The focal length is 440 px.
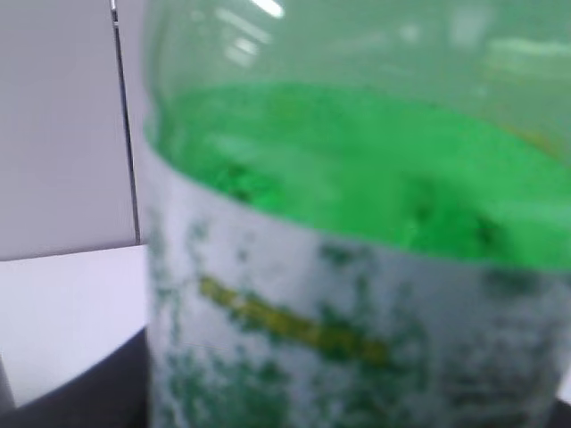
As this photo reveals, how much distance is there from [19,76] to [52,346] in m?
0.162

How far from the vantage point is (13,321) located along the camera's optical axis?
231 millimetres

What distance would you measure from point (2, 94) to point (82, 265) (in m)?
0.114

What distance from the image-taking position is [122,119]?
11.64 inches

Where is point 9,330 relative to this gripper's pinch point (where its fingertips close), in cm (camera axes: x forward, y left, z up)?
(10.5, 14.5, -3.4)

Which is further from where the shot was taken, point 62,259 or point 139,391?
point 62,259

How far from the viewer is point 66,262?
10.92 inches

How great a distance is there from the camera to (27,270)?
0.272 meters

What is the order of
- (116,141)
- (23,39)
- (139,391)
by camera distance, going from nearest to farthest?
(139,391), (23,39), (116,141)

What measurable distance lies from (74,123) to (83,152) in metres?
0.020

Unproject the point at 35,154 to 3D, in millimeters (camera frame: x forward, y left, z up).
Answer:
(289, 165, 30)

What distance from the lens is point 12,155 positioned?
0.934ft

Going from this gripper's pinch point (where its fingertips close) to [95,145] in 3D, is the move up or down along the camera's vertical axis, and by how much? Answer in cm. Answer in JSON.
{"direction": "up", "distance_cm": 7.0}

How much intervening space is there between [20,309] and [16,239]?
8.6 cm

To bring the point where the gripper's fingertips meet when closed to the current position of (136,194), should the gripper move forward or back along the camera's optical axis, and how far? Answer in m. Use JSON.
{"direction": "forward", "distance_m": 0.201}

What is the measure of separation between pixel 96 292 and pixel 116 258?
0.036 m

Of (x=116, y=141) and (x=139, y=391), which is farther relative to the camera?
(x=116, y=141)

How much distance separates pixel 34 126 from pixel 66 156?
0.026 m

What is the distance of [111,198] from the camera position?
316 millimetres

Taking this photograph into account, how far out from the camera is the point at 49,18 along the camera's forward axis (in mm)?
258

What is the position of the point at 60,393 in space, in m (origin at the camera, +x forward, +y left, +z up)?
(0.070, 0.036, -0.030)

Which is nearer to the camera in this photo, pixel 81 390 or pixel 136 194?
pixel 81 390

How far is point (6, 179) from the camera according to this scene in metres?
0.290

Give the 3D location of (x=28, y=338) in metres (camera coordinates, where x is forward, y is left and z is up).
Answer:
(0.219, 0.129, -0.068)

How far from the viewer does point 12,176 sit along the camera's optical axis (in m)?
0.290

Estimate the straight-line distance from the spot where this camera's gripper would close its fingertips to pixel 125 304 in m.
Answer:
0.158

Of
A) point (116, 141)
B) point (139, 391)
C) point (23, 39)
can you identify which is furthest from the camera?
point (116, 141)
